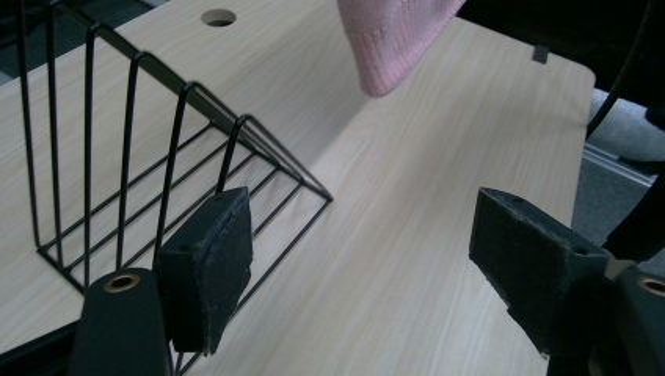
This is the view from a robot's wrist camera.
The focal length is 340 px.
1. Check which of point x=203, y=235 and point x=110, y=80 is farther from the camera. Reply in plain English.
Of point x=203, y=235 and point x=110, y=80, the one with the larger depth is point x=110, y=80.
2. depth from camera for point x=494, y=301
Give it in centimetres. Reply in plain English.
Point x=494, y=301 sits 29.3 centimeters from the camera.
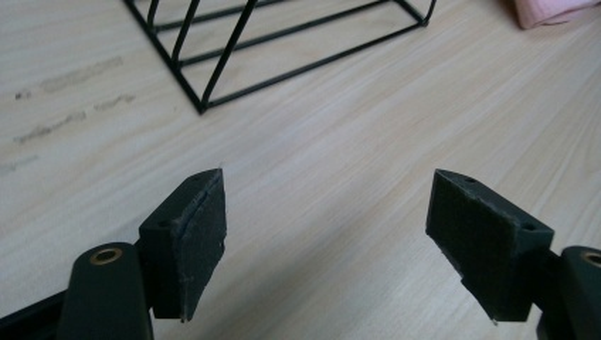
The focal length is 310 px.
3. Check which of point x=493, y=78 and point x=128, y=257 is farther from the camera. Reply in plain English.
Of point x=493, y=78 and point x=128, y=257, the one with the larger depth is point x=493, y=78.
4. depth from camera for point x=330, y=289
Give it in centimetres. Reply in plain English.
Point x=330, y=289 sits 13.3 centimeters from the camera.
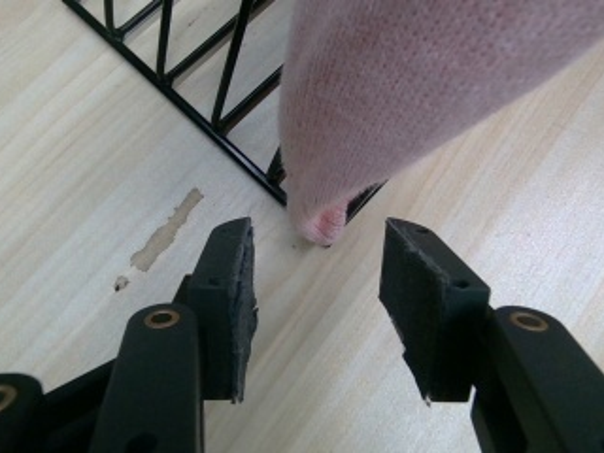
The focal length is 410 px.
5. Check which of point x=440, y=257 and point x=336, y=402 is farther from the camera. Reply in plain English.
Of point x=440, y=257 and point x=336, y=402, the one with the larger depth is point x=336, y=402.
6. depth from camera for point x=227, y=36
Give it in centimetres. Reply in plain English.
Point x=227, y=36 sits 18.4 centimeters from the camera.
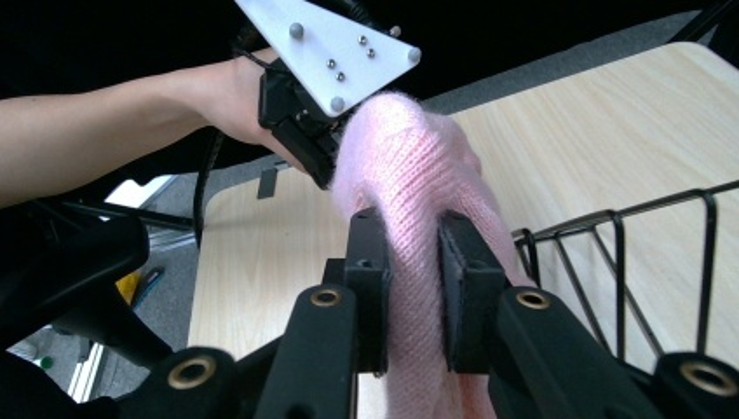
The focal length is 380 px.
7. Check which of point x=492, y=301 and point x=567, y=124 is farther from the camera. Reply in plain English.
Of point x=492, y=301 and point x=567, y=124, the one with the larger depth is point x=567, y=124.
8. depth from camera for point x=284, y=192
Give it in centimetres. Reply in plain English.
Point x=284, y=192 sits 44.7 centimeters from the camera.
